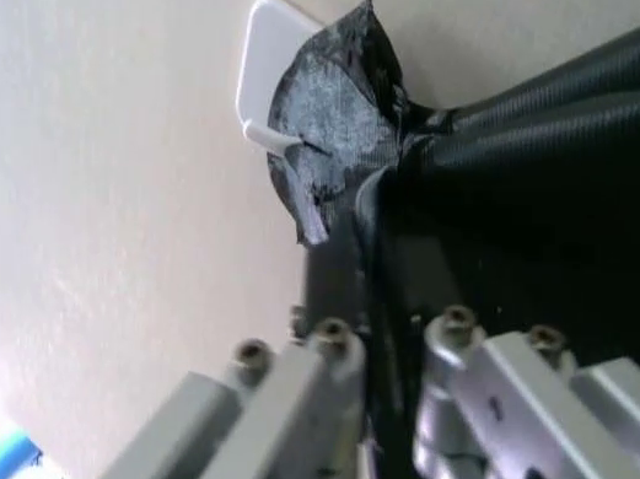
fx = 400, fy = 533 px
What is the depth value of pixel (311,12)? No need to be exact.
Relative to the camera, pixel (311,12) sits at a depth of 7 in.
Tell me if pixel (460,22) is nearer to the camera than 11 in. True or false?
True
camera to pixel (329,49) distance pls
No need to be exact.
Pixel (329,49) sits 5 in from the camera.
Say the depth of pixel (378,147). No need to be exact.
The z-distance from the camera to pixel (378,147) is 5 in.
